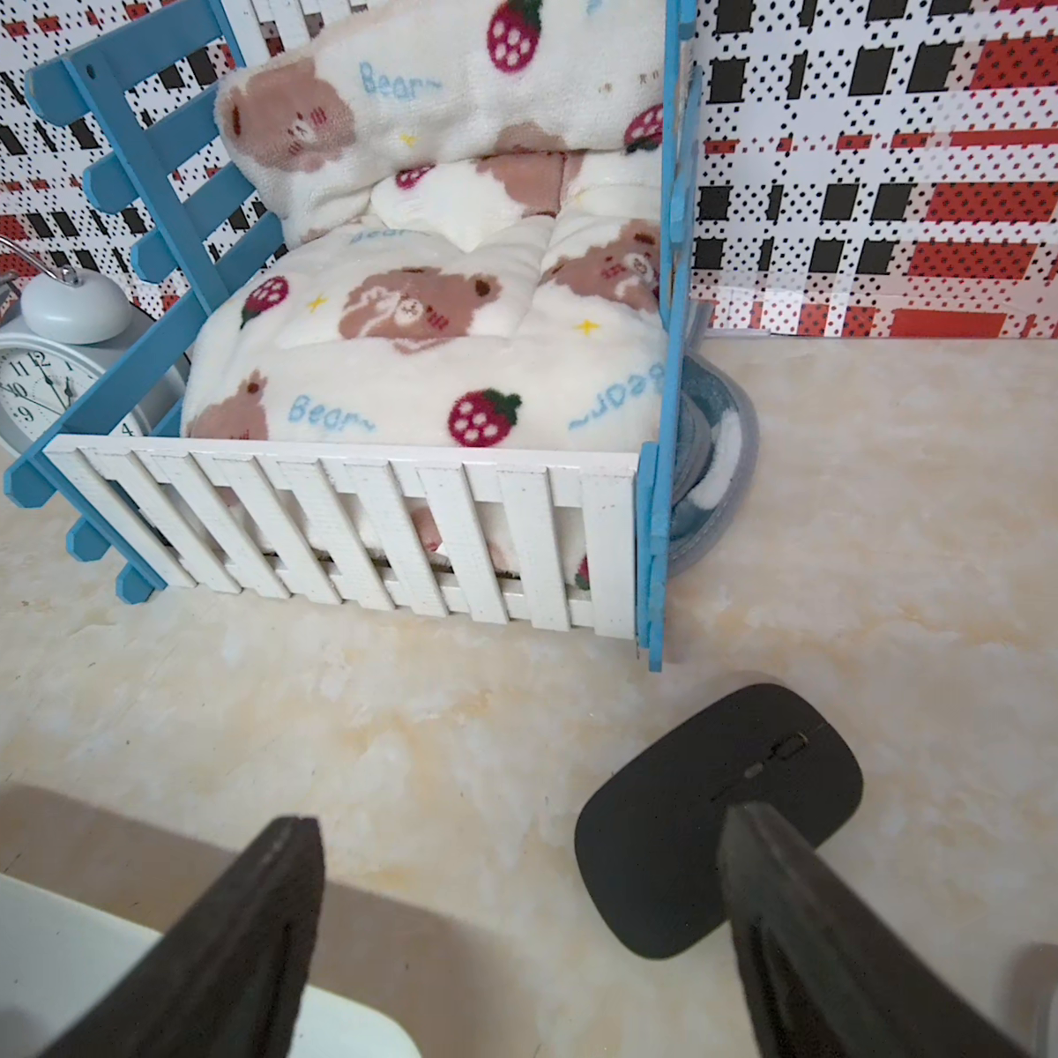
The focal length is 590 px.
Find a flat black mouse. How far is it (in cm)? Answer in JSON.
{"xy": [659, 850], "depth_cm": 21.9}
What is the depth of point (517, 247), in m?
0.345
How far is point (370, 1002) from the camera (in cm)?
21.3
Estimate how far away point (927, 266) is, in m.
0.400
